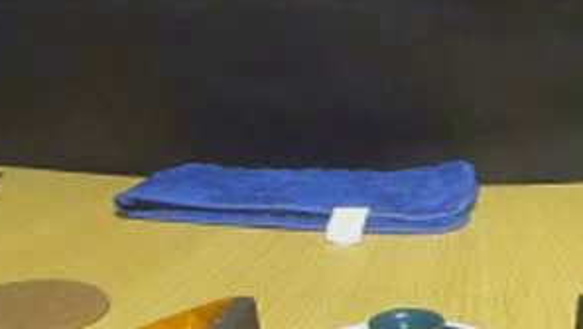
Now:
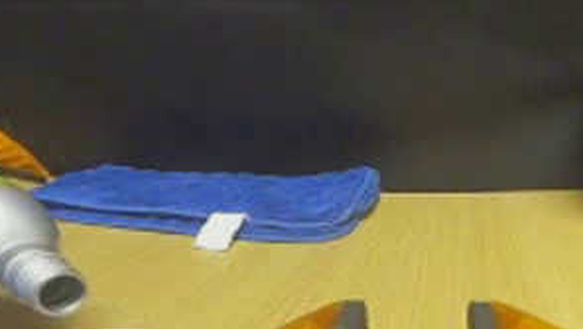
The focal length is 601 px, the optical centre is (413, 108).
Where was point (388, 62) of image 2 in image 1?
[492, 59]
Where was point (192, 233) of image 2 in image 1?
[317, 228]
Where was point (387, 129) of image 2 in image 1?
[472, 124]
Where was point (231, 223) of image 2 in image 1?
[356, 217]
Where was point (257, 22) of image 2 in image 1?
[364, 20]
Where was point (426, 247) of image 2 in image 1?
[549, 235]
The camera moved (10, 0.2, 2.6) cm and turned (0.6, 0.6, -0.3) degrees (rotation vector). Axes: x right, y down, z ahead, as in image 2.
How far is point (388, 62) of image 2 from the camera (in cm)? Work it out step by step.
In image 1: (492, 59)
Lens distortion: too large to triangulate
Depth ~ 59.7 cm
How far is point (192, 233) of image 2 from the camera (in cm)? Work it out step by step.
In image 1: (317, 228)
Lens distortion: too large to triangulate
Depth ~ 47.8 cm
